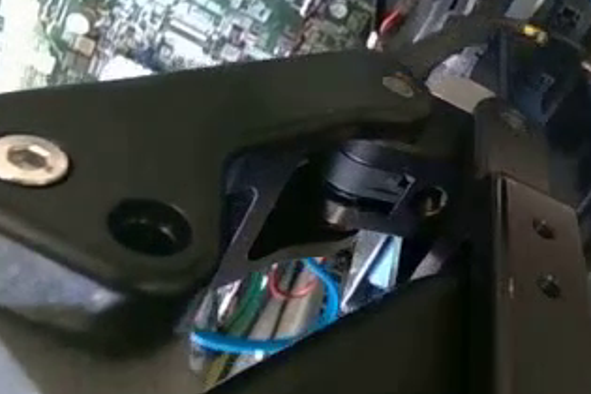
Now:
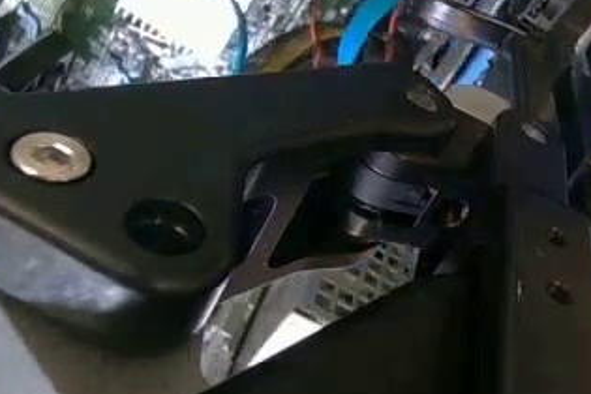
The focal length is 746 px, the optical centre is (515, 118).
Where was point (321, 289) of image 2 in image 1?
out of view
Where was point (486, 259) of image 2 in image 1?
on the gripper
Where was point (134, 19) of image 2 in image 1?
hidden
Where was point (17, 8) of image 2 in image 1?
out of view
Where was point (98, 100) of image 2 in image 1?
on the gripper
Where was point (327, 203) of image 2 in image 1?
on the gripper
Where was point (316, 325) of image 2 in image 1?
out of view
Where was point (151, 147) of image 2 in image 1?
on the gripper
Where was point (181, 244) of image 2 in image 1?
on the gripper
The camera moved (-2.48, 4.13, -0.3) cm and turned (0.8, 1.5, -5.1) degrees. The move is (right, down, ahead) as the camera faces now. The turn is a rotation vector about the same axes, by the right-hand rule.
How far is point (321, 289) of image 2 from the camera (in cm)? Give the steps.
Match in image 1: out of view, so can't triangulate
Estimated depth ≈ 21.9 cm
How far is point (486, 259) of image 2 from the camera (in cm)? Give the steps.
Match in image 1: it moves with the camera, so can't triangulate
Estimated depth ≈ 9.1 cm
